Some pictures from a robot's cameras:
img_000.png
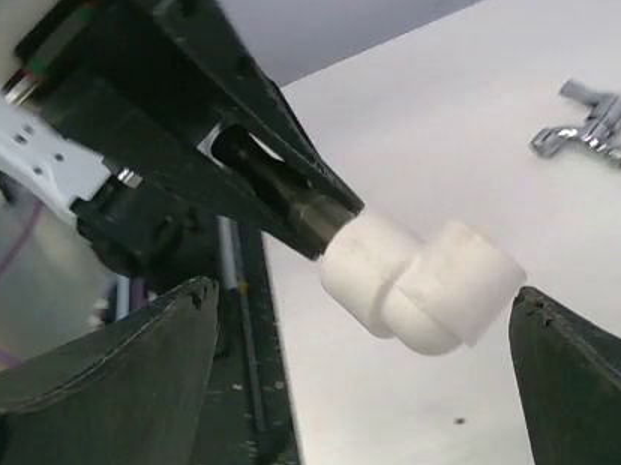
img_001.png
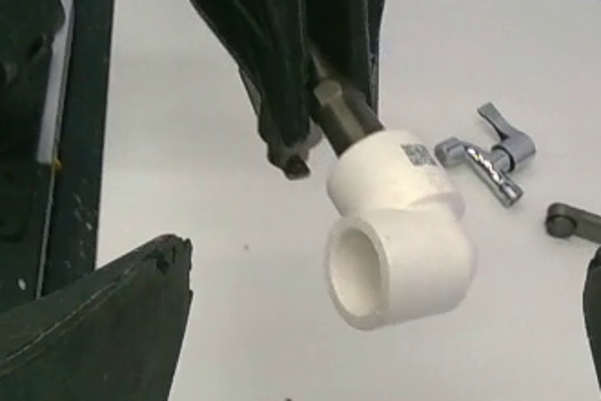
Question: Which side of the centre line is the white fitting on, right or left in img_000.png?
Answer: right

